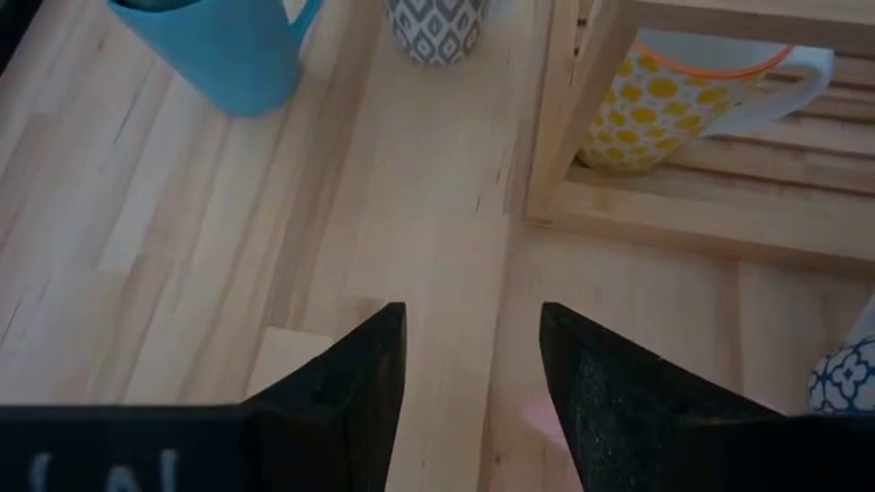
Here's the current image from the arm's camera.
> To swap the blue mug at x=229, y=41 and the yellow-dotted mug at x=681, y=94, which way should someone at the camera slide the yellow-dotted mug at x=681, y=94, left or right? Answer in JSON.
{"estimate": "left"}
> If the image's left-right axis were kept as is, which side of the handle at x=767, y=108 would the blue mug at x=229, y=41 be on: right or left? Answer in JSON.
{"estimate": "left"}
> After turning the image 90 degrees counterclockwise, is the yellow-dotted mug at x=681, y=94 above or below the grey-patterned mug at x=435, y=25? Answer in JSON.
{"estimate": "above"}
> Which of the gripper's sides, left or right, faces away from the handle at x=767, y=108 from the wrist camera's view? Answer in JSON.
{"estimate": "left"}
> With y growing downward, would a filter keeping objects whose y is greater than the y of the handle at x=767, y=108 keep the grey-patterned mug at x=435, y=25? Answer in JSON.
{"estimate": "no"}
